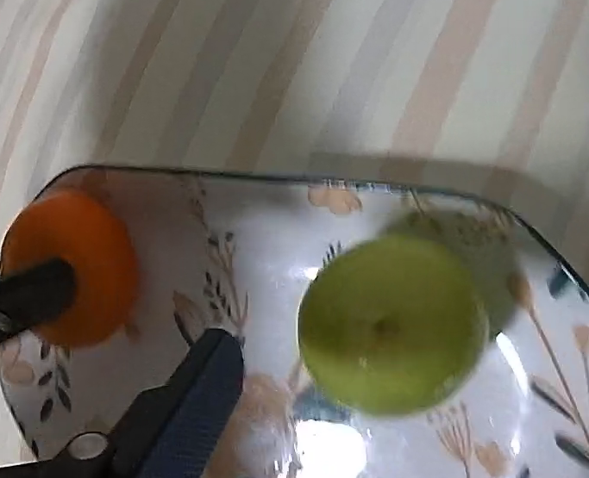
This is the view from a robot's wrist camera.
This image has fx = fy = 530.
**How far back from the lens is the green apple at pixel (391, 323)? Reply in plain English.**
The range from the camera to the green apple at pixel (391, 323) is 126mm.

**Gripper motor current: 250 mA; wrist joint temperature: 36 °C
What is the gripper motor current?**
250 mA

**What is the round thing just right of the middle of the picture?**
A green fruit, likely an apple

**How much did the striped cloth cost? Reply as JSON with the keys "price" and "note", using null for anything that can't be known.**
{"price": null, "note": "The photo doesn't show what the cloth cost, so I can't tell."}

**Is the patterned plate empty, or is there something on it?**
There is something on it

